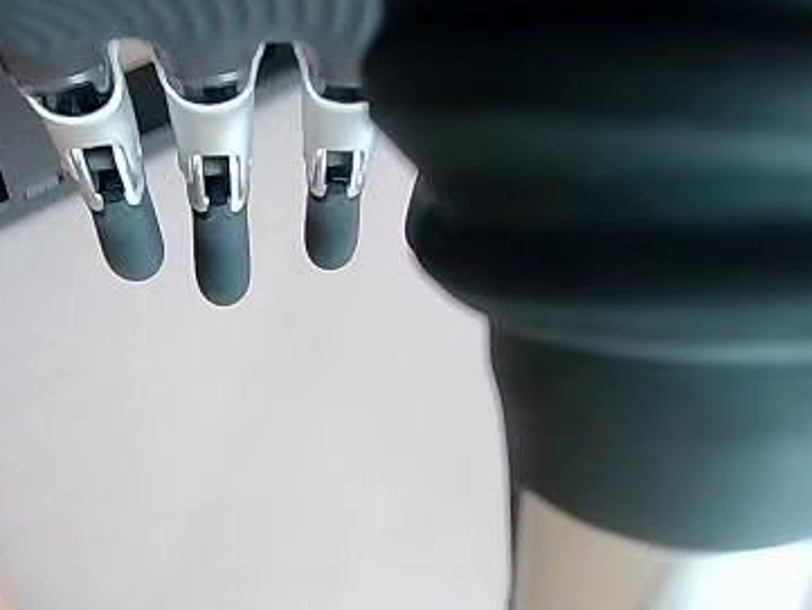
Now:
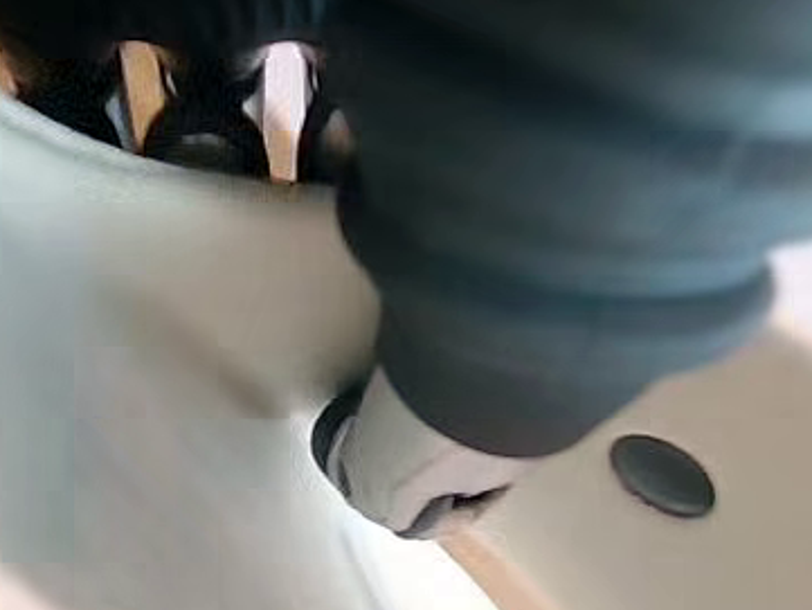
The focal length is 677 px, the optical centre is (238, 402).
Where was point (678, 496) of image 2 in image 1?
out of view
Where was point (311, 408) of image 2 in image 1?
out of view
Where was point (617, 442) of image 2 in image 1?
out of view
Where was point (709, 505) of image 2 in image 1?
out of view
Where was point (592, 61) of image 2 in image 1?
on the gripper
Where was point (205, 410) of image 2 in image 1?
out of view
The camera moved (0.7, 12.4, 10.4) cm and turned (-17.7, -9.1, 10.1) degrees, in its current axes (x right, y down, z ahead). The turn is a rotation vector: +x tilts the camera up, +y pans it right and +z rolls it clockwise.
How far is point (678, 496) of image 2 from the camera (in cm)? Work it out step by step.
In image 1: out of view, so can't triangulate
Depth by eye ≈ 9.3 cm
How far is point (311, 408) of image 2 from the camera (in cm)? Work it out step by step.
In image 1: out of view, so can't triangulate
Depth by eye ≈ 12.5 cm
